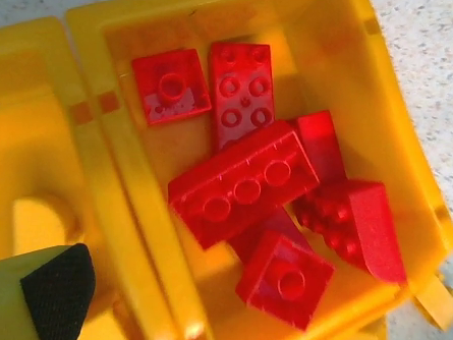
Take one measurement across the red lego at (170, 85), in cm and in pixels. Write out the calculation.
Real span ~ 3.1 cm
Edge pixels: (140, 93), (203, 77)
Span in the image = sqrt((203 - 140)**2 + (93 - 77)**2) = 65 px
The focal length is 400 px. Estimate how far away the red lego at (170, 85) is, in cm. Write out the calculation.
Depth = focal length * real span / span in the image = 400 * 3.1 / 65 = 19.1 cm
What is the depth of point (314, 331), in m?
0.185
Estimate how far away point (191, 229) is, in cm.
17.6
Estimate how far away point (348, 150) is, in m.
0.206
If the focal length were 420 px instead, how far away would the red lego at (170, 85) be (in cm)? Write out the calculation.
Depth = focal length * real span / span in the image = 420 * 3.1 / 65 = 20.0 cm
